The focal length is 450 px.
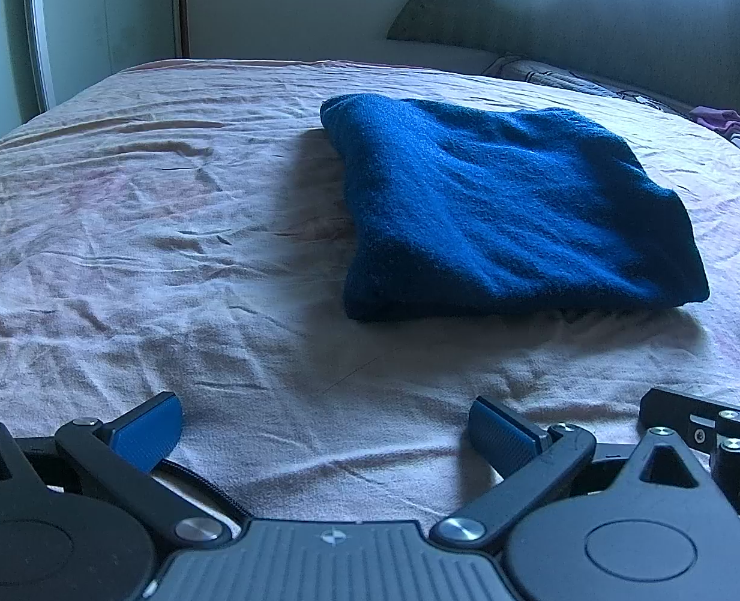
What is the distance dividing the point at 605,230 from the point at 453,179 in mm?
89

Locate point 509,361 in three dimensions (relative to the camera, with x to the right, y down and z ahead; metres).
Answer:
(0.055, 0.024, 0.168)

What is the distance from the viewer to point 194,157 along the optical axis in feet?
1.01

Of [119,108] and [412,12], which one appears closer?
[119,108]

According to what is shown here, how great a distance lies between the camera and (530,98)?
595 mm

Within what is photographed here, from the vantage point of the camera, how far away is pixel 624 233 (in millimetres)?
218

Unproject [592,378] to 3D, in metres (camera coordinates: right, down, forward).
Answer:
(0.091, 0.032, 0.164)

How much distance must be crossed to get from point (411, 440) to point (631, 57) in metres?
1.78

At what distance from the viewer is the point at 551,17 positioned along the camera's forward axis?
4.058 feet

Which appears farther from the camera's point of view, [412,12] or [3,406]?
[412,12]

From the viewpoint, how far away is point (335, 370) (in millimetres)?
159

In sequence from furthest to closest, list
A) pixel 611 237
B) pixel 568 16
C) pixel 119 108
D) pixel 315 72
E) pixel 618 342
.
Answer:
pixel 568 16 → pixel 315 72 → pixel 119 108 → pixel 611 237 → pixel 618 342

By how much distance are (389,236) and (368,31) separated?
1.46 m

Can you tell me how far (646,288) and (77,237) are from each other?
0.31m

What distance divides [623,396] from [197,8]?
66.63 inches

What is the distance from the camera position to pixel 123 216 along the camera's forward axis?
23.4 centimetres

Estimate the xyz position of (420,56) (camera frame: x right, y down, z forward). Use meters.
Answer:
(0.188, -0.834, 1.373)

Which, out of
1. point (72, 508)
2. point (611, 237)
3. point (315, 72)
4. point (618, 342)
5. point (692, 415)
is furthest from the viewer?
point (315, 72)

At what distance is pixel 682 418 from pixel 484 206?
0.14 metres

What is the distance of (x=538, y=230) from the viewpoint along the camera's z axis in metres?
0.21

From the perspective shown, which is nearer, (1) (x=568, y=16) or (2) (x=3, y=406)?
(2) (x=3, y=406)

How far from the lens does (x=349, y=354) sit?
165mm

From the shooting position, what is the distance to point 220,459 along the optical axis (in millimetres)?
129
